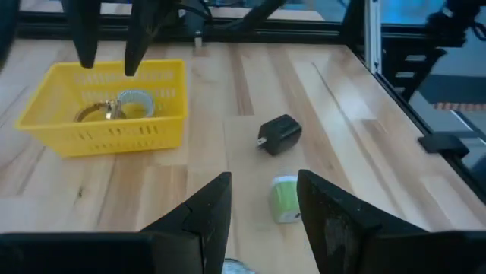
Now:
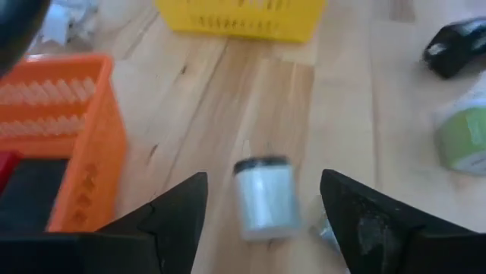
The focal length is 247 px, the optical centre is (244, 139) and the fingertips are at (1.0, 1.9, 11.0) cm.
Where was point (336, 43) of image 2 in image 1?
[201, 141]
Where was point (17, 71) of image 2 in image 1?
out of view
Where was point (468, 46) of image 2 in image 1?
[277, 137]
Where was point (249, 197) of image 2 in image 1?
out of view
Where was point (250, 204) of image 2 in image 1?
out of view
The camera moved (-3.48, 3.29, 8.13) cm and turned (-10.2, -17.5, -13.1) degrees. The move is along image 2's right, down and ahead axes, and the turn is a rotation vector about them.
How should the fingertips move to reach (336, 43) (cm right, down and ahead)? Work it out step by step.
Same point in image 1: (201, 141)
Lens distortion: small
Without the rotation = (201, 141) rotated by (10.2, 17.5, 13.1) degrees = (282, 96)
Shift in x = 282 - 336 = -54 px
Pixels from centre = 282 - 244 = 38 px
Depth = (focal length * move right - pixels from centre * move ahead) / shift = (247 * (-3.48) - 38 * 8.13) / (-54) = (-859.56 - 308.94) / (-54) = -1168.5 / (-54) = 21.6 cm
Right of the camera = (x - centre x) * depth / focal length = (336 - 244) * 21.6 / 247 = 8.0 cm
Down from the camera = (y - centre y) * depth / focal length = (43 - 139) * 21.6 / 247 = -8.4 cm
From the fingertips = (right, down, depth) - fingertips = (8.0, -8.4, 21.6) - (1.0, 1.9, 11.0) = (7.0, -10.3, 10.6) cm
Is that point where the fingertips would close? no
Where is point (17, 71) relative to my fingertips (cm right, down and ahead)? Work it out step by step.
Same point in image 1: out of view, so can't triangulate
Depth ~ 12.3 cm
Right of the camera ~ -11.5 cm
Down from the camera ~ -3.4 cm
From the fingertips = (right, down, depth) - fingertips = (-11.5, -3.4, 12.3) - (1.0, 1.9, 11.0) = (-12.5, -5.3, 1.3) cm
Is that point where the fingertips would close? no
